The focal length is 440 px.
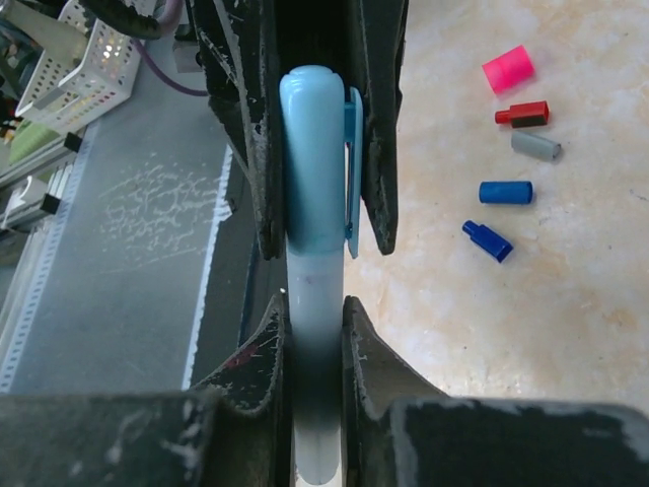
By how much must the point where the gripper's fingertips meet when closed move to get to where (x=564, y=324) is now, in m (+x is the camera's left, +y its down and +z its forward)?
(-0.136, 0.024, 0.093)

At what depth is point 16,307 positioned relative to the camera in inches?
25.89

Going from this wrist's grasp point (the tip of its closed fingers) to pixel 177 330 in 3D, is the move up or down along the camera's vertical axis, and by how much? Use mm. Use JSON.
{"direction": "down", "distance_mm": 62}

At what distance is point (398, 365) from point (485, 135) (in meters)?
0.272

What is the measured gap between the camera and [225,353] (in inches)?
14.90

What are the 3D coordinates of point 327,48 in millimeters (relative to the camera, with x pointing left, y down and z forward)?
(-1, -63, 142)

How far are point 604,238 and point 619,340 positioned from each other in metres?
0.058

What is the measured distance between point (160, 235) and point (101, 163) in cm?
25.7

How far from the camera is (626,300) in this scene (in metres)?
0.229

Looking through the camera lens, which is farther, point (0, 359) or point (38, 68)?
point (38, 68)

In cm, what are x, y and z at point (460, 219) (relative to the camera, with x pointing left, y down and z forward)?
(-9.5, -1.7, 30.4)

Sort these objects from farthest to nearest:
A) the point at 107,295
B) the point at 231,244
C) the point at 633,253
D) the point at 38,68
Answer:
the point at 38,68
the point at 107,295
the point at 231,244
the point at 633,253

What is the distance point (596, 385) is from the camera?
0.731 ft

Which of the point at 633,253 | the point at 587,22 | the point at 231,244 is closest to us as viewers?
the point at 633,253

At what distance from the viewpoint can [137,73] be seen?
73.3cm

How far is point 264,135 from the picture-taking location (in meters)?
0.093

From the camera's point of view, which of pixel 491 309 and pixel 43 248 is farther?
pixel 43 248

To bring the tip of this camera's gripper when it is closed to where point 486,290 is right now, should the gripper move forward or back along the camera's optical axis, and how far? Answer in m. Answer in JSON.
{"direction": "forward", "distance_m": 0.126}

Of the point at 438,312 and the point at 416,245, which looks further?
the point at 416,245

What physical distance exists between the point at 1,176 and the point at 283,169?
101.2cm

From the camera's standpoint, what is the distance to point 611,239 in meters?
0.244

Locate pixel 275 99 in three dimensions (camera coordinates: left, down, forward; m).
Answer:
(0.010, -0.030, 0.093)

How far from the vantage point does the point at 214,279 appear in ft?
1.384

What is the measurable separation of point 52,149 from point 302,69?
827 millimetres

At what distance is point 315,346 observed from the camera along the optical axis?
10.1 cm

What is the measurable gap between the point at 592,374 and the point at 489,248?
9.0 cm

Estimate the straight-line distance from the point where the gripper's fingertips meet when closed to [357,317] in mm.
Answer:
30
